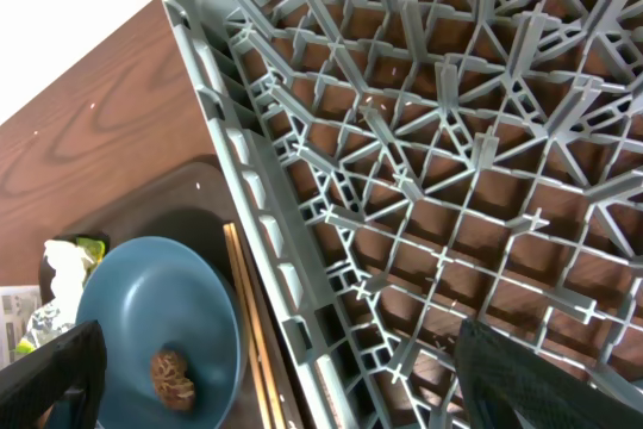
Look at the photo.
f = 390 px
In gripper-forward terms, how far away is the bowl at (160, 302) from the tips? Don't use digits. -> Twenty-six centimetres.
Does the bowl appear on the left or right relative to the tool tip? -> Left.
